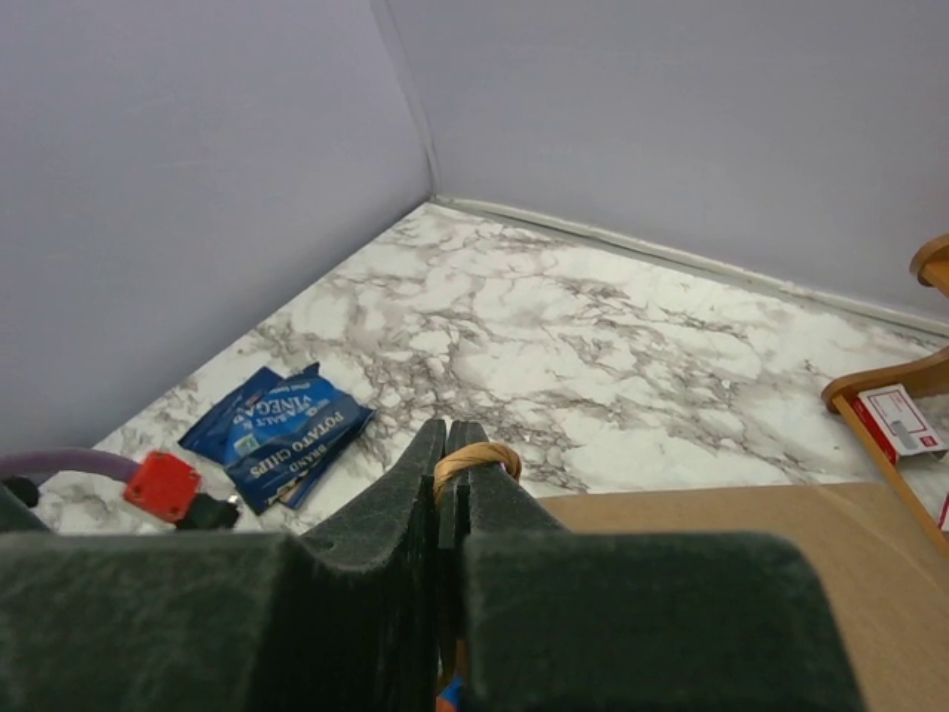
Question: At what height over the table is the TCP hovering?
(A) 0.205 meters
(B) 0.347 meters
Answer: (B)

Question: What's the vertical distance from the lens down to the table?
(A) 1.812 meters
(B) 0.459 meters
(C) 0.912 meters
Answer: (B)

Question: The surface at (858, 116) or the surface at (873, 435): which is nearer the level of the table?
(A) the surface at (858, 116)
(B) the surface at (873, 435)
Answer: (B)

